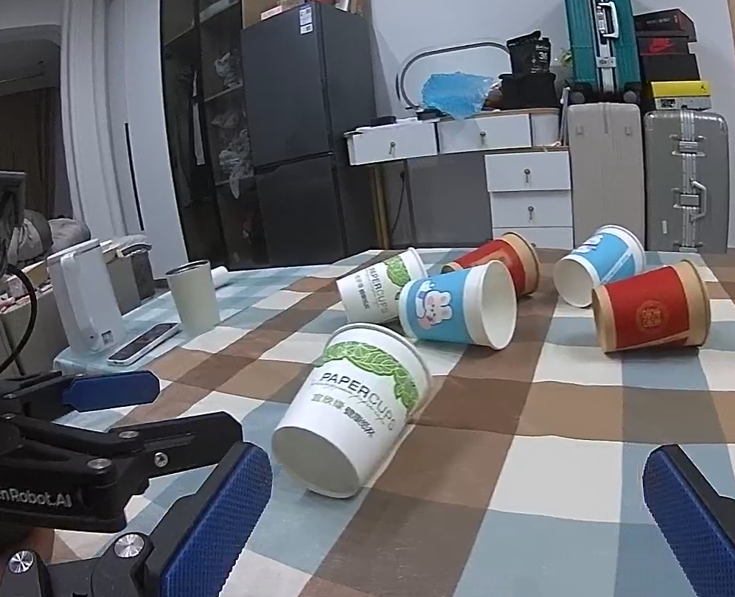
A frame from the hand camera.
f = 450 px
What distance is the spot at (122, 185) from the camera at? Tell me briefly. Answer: About 302 centimeters from the camera.
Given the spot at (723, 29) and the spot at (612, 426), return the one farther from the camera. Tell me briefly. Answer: The spot at (723, 29).
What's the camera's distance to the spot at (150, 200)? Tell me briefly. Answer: Around 290 centimeters.
